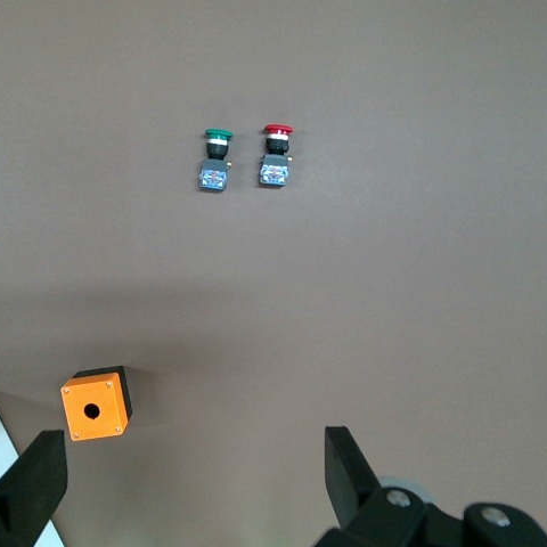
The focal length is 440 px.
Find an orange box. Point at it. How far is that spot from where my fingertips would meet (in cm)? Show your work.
Where the fingertips would meet: pixel (195, 435), depth ≈ 16.4 cm
Orange box: pixel (97, 401), depth ≈ 59.1 cm
Forward = object depth - fingertip depth = 59.1 - 16.4 = 42.7 cm
Right of the fingertips ≈ -16.1 cm
Down from the fingertips ≈ 11.0 cm
Total distance = sqrt(forward^2 + right^2 + down^2) = sqrt(42.7^2 + (-16.1)^2 + 11.0^2) = 46.9 cm
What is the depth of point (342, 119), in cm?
59.7
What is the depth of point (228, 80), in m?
0.594
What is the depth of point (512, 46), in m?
0.579
